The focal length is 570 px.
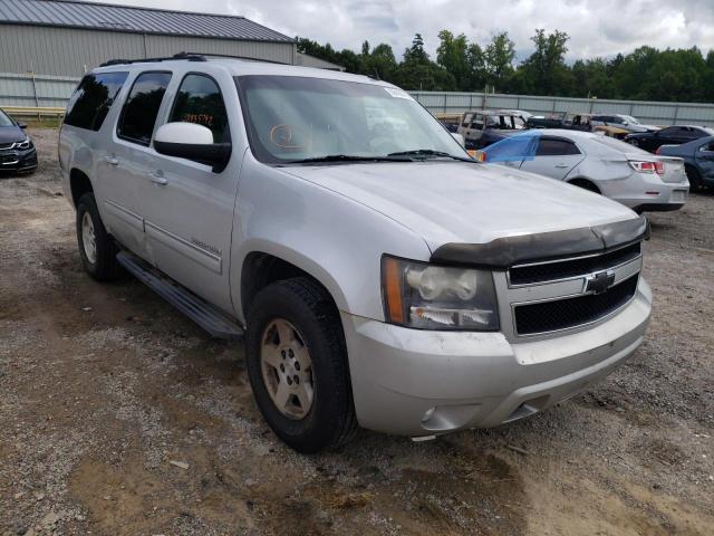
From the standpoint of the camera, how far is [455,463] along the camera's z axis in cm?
289

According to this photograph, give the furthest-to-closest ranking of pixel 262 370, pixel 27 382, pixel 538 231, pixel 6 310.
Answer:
pixel 6 310, pixel 27 382, pixel 262 370, pixel 538 231

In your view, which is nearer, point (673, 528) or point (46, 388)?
point (673, 528)

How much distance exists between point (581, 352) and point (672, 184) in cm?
802

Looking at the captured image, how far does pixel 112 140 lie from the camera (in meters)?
4.54

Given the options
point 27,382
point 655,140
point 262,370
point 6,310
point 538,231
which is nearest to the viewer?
point 538,231

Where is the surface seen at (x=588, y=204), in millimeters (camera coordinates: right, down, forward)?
(1178, -321, 2900)

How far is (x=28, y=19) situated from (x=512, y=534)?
42.2 meters

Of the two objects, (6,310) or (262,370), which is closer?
(262,370)

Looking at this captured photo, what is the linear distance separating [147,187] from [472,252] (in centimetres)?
264

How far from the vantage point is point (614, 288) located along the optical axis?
273 cm

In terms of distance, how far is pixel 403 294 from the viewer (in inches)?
87.7

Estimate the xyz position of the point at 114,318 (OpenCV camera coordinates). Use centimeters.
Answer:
(-197, 41, 462)

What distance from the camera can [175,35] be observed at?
38.5 m

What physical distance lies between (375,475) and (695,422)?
2.04m

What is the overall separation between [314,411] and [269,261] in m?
0.83

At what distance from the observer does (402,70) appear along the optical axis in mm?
79562

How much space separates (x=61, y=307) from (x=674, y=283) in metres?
6.29

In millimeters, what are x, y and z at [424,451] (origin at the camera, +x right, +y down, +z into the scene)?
(353, 961, 2982)

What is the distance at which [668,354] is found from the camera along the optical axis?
14.3 ft

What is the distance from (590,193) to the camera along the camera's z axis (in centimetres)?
328

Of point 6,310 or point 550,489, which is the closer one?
point 550,489

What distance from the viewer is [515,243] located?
226 cm
